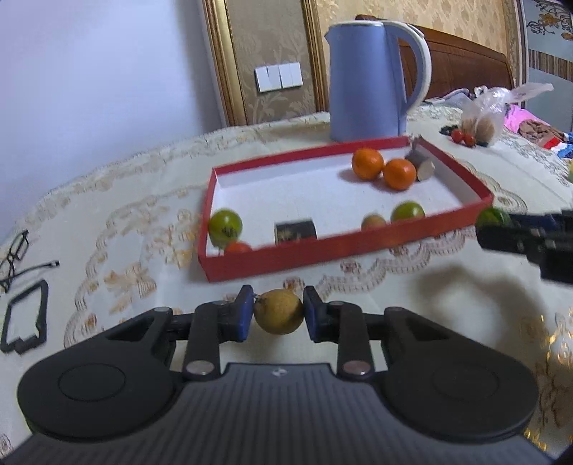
[request] Tell me how far into the scene point (110, 178) sits, measured from the camera. [cm]
[reply] 51.9 cm
[request] Tell me how far into the scene point (395, 299) sits, measured from the camera. [cm]
[reply] 19.0 cm
[request] Tell me how far into the scene point (357, 254) sits, measured from the camera. [cm]
[reply] 23.1 cm
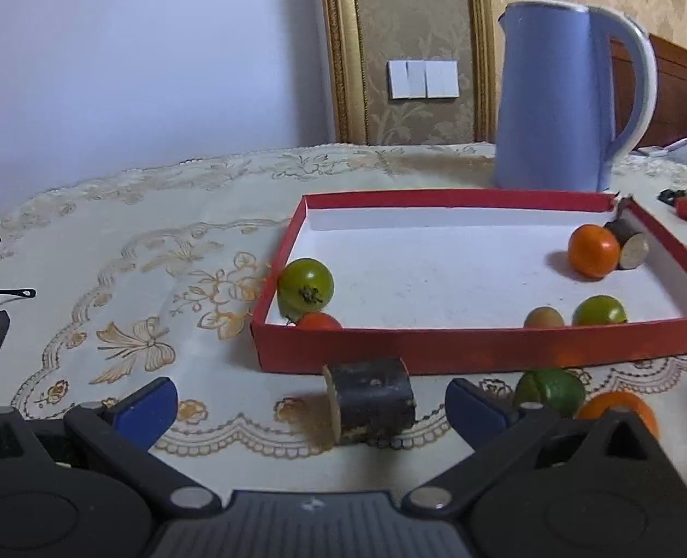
[request] Tell me how far into the scene point (300, 364) sits, measured from the camera. [cm]
[reply] 20.9 cm
[request] Tell me how far into the scene point (552, 451) sits, measured from the camera. [cm]
[reply] 8.0 cm
[request] Tell me how far into the scene point (200, 245) sits, measured from the camera. [cm]
[reply] 35.8 cm
